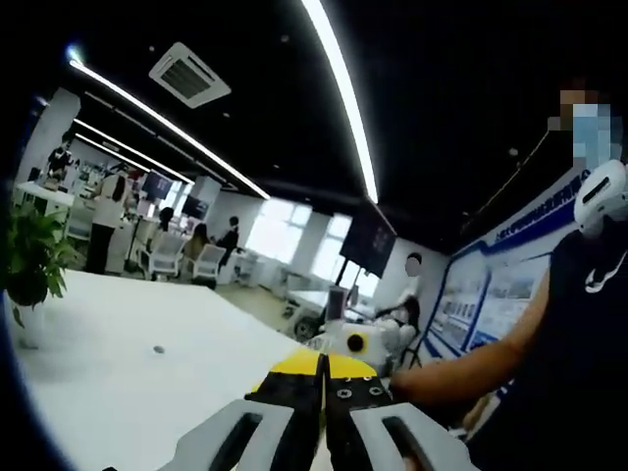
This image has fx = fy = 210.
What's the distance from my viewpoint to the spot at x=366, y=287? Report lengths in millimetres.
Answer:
Roughly 4538 mm.
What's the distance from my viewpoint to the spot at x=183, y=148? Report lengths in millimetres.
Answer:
Roughly 3836 mm.
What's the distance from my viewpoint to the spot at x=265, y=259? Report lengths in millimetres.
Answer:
Roughly 5272 mm.
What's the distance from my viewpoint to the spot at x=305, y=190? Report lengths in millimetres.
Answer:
Roughly 4486 mm.
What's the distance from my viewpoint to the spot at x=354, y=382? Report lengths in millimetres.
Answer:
Roughly 73 mm.
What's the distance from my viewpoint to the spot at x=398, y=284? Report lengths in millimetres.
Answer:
Roughly 4412 mm.
